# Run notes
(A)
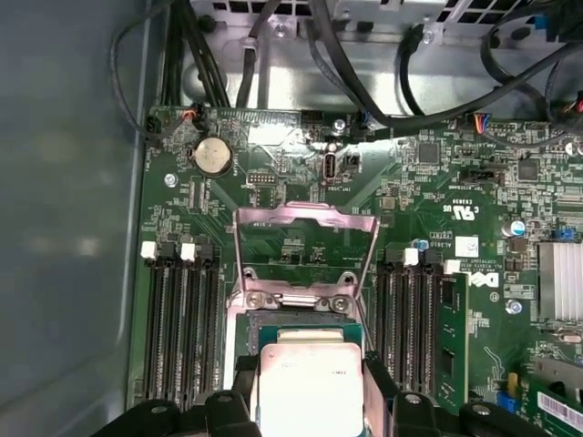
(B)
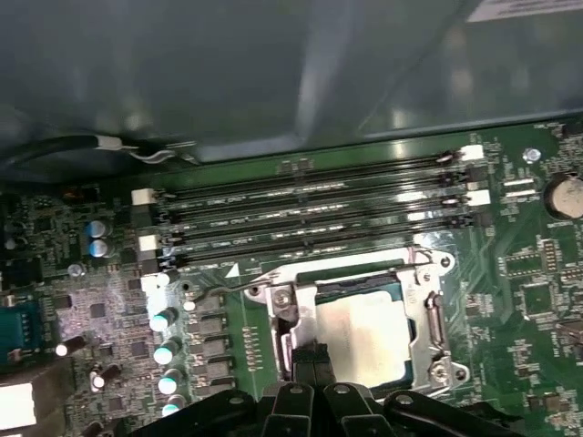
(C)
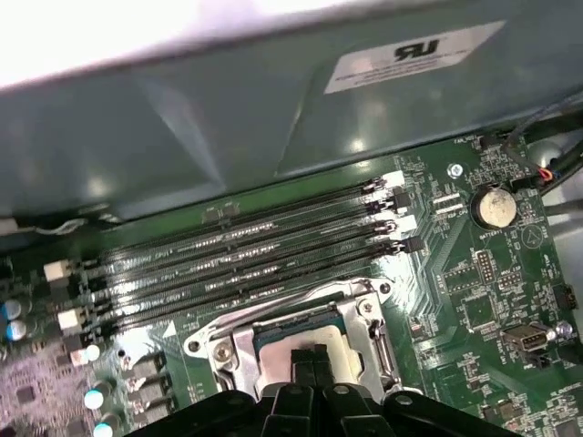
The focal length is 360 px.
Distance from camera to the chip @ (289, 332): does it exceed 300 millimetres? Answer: Nope.
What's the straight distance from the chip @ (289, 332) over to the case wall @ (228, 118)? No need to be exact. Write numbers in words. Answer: One hundred sixteen millimetres.
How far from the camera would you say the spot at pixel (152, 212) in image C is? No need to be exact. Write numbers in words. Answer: One hundred sixty-four millimetres.
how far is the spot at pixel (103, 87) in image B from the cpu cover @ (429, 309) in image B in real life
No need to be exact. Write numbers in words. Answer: One hundred fifty-eight millimetres.
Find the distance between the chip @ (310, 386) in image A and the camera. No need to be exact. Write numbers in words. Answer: One hundred forty-eight millimetres.
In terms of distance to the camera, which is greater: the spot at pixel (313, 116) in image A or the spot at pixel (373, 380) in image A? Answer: The spot at pixel (313, 116) in image A.
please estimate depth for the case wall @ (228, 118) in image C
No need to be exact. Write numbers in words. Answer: Seventy-four millimetres.
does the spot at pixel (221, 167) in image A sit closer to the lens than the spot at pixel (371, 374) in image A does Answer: Nope.
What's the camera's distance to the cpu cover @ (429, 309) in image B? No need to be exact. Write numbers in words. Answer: One hundred seventy-one millimetres.
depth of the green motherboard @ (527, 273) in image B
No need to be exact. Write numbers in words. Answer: One hundred seventy-nine millimetres.
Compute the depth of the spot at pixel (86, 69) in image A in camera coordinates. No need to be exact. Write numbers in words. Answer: One hundred fifty millimetres.
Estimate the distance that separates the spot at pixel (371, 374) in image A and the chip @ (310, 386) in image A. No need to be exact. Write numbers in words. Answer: Twenty-nine millimetres.
